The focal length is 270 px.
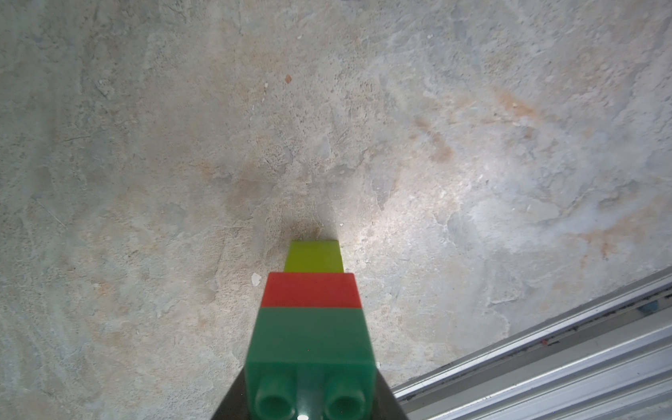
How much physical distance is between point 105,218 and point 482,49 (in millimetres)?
228

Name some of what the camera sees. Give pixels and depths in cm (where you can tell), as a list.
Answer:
- dark green brick [309, 340]
- red brick [309, 291]
- aluminium rail [563, 361]: 20.2 cm
- lime-green brick [313, 257]

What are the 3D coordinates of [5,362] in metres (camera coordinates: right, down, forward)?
(-0.254, 0.109, 0.179)

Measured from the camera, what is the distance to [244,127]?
14.4 centimetres

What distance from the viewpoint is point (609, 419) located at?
0.212 metres

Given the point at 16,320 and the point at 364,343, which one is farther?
the point at 16,320

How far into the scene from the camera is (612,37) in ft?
0.476

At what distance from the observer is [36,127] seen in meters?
0.136

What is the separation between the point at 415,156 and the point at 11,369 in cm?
32.9

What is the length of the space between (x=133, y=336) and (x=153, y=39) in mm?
180

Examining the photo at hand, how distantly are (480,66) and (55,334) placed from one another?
1.038 feet

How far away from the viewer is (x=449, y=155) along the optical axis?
0.156 meters

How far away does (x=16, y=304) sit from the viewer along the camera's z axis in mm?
166

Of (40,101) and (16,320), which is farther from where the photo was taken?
(16,320)

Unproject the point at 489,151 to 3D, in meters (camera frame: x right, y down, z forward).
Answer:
(0.083, -0.030, 0.157)

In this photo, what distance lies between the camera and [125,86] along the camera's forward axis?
13.4cm

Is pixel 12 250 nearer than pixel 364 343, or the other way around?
pixel 364 343

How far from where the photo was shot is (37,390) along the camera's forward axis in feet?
0.617
